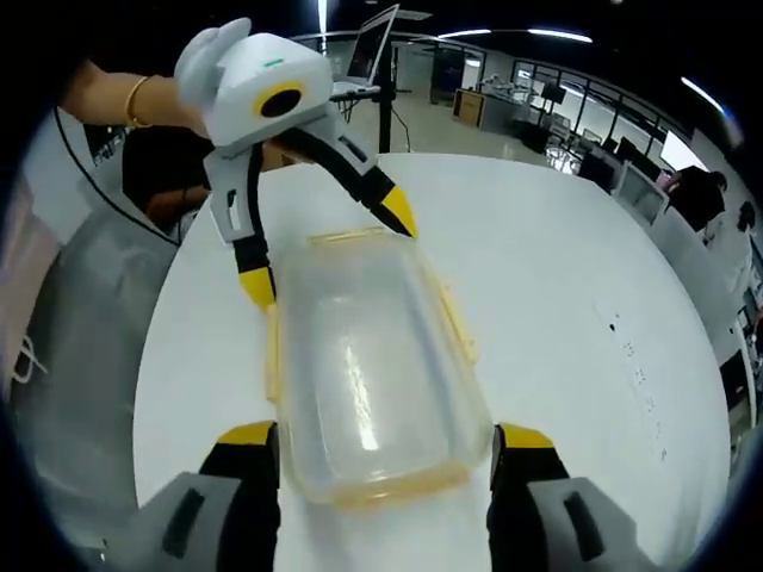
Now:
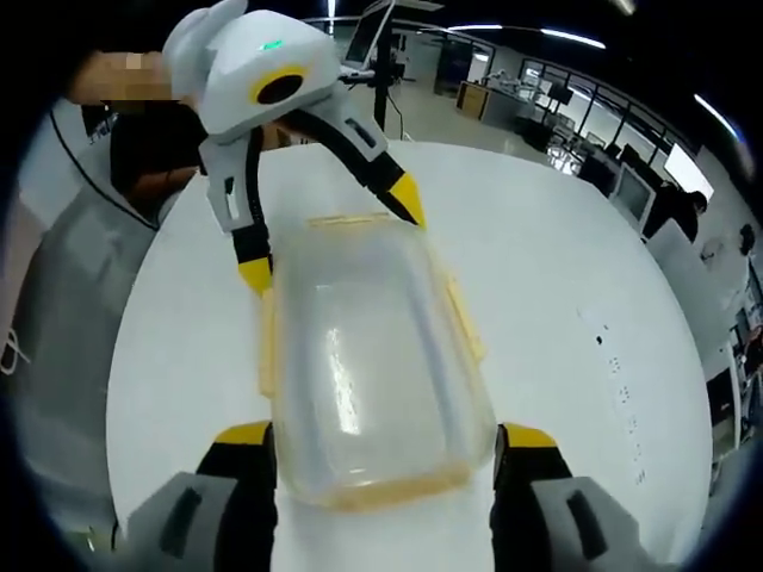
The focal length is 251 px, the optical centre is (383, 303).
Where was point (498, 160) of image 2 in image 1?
[498, 165]
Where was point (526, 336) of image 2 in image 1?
[538, 331]
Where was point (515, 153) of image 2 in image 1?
[514, 157]
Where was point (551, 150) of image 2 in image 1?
[549, 151]
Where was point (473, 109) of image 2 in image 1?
[470, 116]
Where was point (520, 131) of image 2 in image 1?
[518, 135]
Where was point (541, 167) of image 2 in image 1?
[542, 169]
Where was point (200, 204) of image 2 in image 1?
[215, 221]
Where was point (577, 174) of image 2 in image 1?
[577, 173]
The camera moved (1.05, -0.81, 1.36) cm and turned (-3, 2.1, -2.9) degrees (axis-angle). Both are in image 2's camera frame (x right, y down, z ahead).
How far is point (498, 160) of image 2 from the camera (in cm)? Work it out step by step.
Match in image 1: (498, 165)
Lens distortion: too large to triangulate
Estimated depth ≈ 46.9 cm
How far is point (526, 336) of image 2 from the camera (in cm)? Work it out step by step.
Match in image 1: (538, 331)
Lens distortion: too large to triangulate
Estimated depth ≈ 21.9 cm
